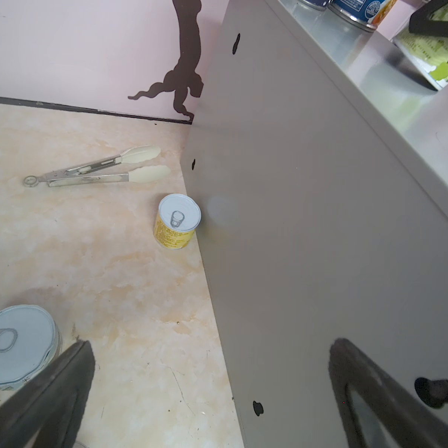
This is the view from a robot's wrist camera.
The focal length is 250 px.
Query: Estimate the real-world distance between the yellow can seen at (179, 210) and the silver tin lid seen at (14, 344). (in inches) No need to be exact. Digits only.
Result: 10
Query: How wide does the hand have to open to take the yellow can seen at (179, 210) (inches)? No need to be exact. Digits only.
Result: 3
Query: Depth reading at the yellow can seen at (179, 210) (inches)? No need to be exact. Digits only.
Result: 17
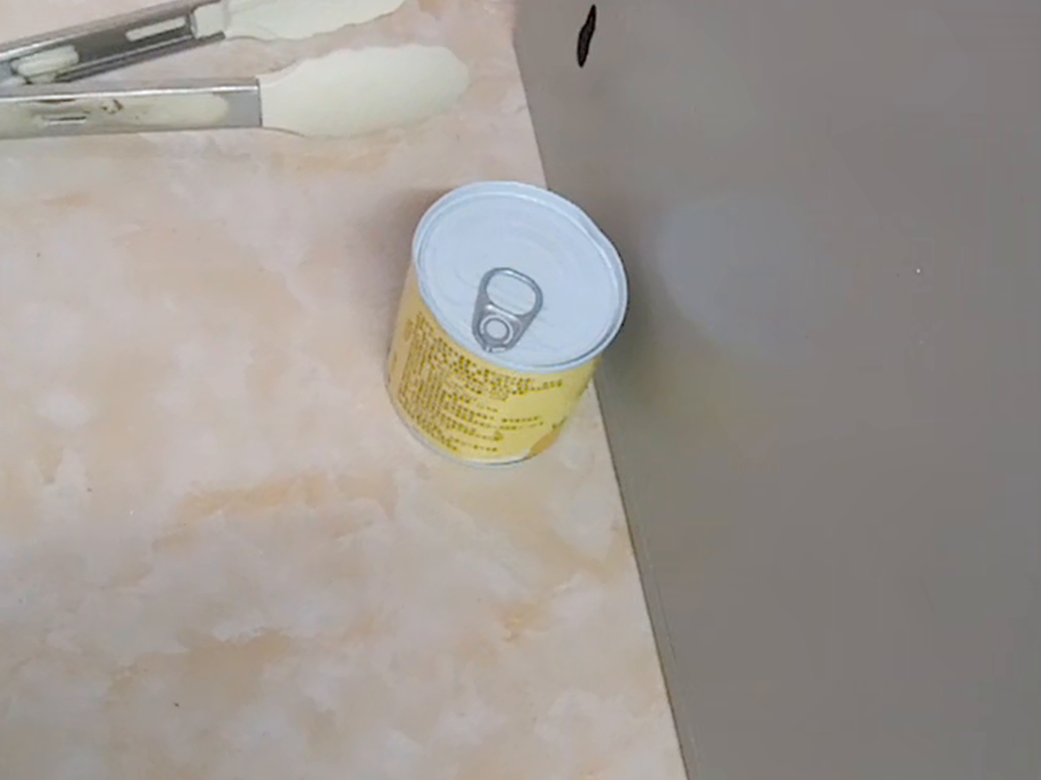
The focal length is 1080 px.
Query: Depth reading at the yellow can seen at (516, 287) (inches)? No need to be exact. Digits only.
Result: 14
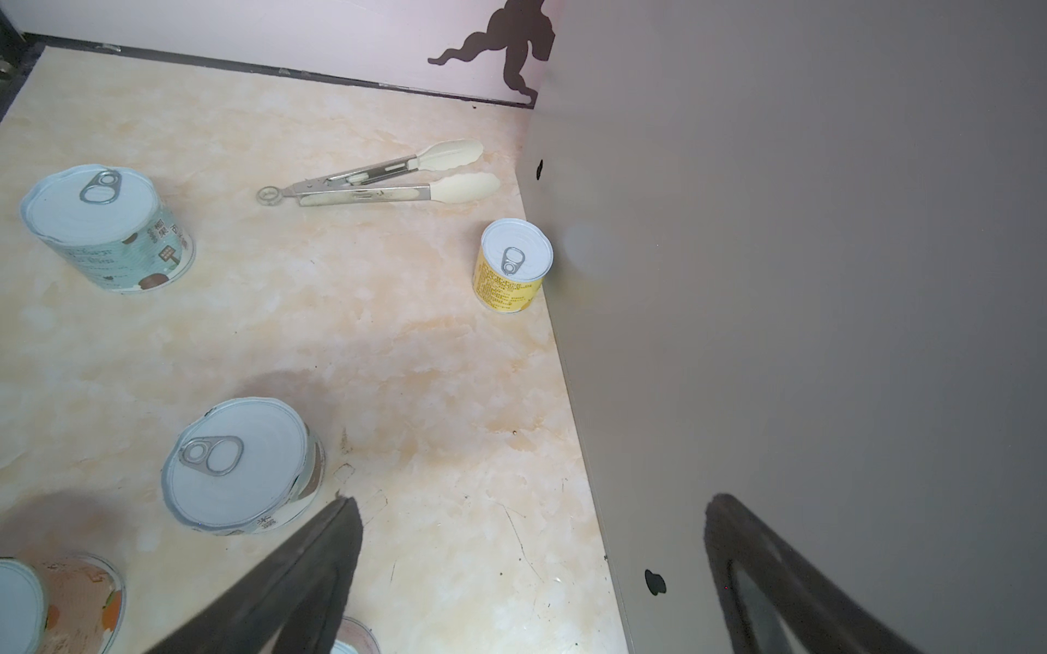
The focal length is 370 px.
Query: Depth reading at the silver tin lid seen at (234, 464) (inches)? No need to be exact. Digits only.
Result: 9
